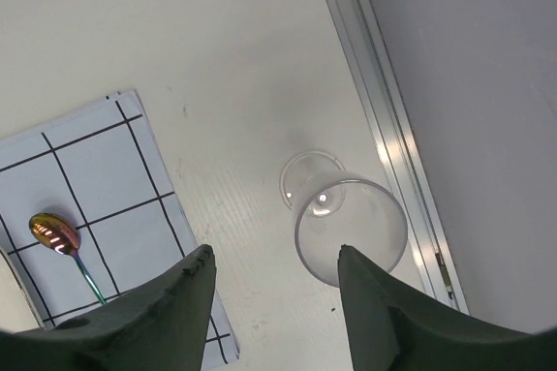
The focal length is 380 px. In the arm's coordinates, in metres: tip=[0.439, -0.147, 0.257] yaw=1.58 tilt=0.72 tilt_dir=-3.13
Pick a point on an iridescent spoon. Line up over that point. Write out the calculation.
Iridescent spoon: at (51, 231)
Spot straight below the gripper: (279, 187)
Gap right in the picture: about -0.224 m
Gap up in the picture: about -0.041 m
Picture right, in the arm's axes = (cos(yaw), sin(yaw)) = (cos(1.58), sin(1.58)) = (-0.009, 1.000)
Picture up, in the arm's axes = (-sin(yaw), cos(yaw)) = (-1.000, -0.009)
Move = gap right * picture right + gap up * picture up = -0.224 * (-0.009, 1.000) + (-0.041) * (-1.000, -0.009) = (0.043, -0.224) m
New position = tip + move = (0.439, -0.147) + (0.043, -0.224) = (0.482, -0.371) m
Distance to move = sqrt(0.043^2 + (-0.224)^2) = 0.228 m
Lined up to begin with (within 0.02 m)? 0.228 >= 0.02, so no
